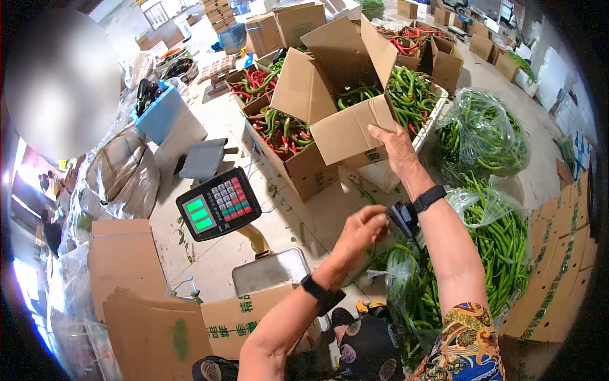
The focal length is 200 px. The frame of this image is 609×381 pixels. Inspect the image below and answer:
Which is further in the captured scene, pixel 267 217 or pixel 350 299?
pixel 267 217

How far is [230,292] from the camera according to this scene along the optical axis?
0.734m

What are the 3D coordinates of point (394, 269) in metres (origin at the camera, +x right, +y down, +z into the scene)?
(0.252, 0.215, 0.479)

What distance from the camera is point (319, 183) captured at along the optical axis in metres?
0.754

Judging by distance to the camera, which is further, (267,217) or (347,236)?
(267,217)

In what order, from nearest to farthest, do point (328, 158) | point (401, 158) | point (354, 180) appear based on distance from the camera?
point (401, 158) < point (328, 158) < point (354, 180)

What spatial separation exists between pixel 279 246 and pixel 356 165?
0.456m

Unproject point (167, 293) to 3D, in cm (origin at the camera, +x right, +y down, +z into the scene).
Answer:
(-73.8, 53.6, 74.7)

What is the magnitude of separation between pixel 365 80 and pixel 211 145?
0.776 metres

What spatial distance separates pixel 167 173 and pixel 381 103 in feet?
4.051

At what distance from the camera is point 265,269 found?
2.165 ft

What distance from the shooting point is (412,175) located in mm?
300

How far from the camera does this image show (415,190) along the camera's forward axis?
0.967ft

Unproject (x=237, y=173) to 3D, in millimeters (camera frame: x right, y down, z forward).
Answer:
(-181, -54, 498)

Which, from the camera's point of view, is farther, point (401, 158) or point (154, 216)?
point (154, 216)

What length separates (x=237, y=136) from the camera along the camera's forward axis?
1087 mm

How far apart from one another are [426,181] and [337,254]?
0.197 metres

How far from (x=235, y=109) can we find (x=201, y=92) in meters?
0.625

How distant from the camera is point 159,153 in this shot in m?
1.008

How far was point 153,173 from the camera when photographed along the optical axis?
3.271ft

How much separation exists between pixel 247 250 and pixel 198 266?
300 mm

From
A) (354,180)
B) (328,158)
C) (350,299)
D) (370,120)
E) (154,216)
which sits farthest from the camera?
(154,216)

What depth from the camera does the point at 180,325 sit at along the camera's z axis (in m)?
0.545
